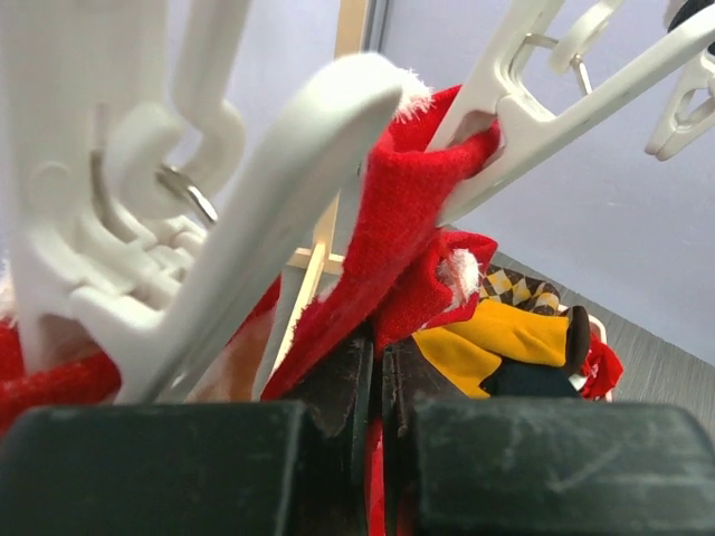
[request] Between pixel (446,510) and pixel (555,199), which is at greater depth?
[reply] pixel (555,199)
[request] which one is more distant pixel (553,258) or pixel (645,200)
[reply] pixel (553,258)
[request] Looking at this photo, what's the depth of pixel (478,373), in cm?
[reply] 41.2
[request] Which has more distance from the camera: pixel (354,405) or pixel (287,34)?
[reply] pixel (287,34)
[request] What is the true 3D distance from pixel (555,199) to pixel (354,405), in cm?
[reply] 67.6
